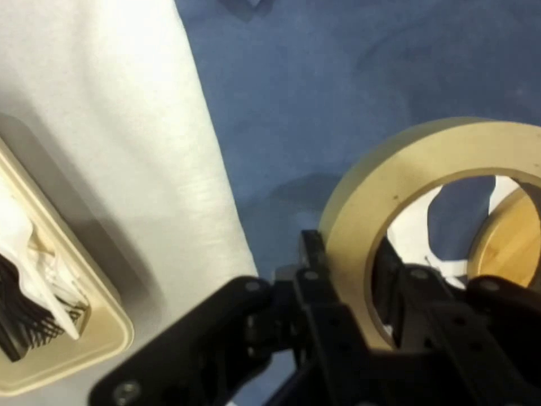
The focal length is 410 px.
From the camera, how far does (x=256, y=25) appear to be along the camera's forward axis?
27.1cm

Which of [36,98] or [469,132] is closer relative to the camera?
[469,132]

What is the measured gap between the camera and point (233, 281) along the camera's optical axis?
122mm

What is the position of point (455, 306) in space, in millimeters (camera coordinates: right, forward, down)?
(46, 104, 26)

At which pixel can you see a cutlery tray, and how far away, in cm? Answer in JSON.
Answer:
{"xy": [49, 218], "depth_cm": 29.1}

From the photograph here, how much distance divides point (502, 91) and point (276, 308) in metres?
0.251

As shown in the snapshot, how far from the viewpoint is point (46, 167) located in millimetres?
322

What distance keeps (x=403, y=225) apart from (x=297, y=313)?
235 mm

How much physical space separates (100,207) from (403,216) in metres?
0.242

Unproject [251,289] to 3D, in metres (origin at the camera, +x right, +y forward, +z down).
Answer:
(-0.005, 0.117, 0.025)

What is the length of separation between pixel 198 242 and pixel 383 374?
0.278m

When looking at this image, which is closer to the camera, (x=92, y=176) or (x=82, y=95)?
(x=82, y=95)

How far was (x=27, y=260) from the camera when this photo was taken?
336 millimetres

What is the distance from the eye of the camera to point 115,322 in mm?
339

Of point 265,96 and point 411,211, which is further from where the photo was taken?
point 411,211

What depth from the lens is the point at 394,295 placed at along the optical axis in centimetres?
13.3

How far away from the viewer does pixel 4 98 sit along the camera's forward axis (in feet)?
0.990

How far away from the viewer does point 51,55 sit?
28.9 cm
